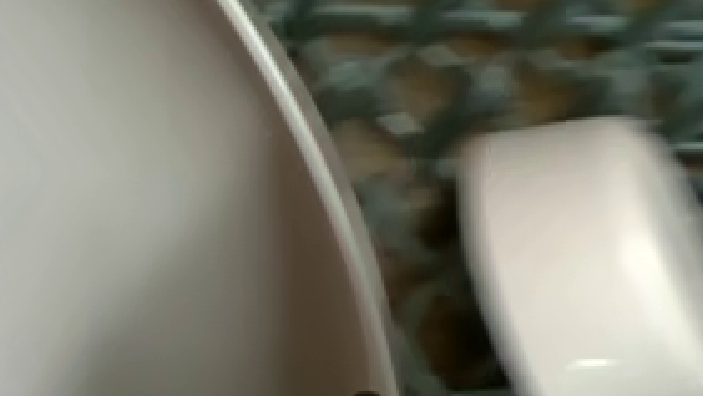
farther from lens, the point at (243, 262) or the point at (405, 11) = point at (405, 11)
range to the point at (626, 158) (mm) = 232
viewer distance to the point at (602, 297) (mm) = 221
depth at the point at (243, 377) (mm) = 109
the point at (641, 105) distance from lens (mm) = 361
